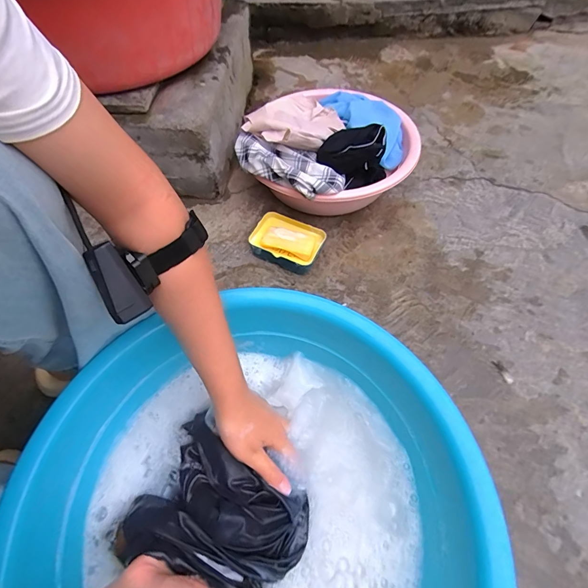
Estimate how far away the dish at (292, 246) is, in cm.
69.5
